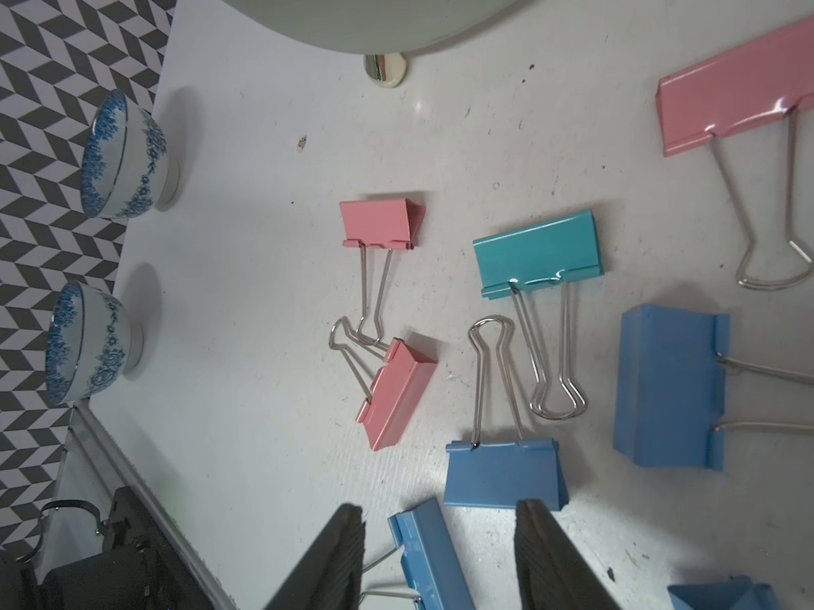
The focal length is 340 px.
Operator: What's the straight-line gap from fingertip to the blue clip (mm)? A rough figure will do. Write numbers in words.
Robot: seventy-three millimetres
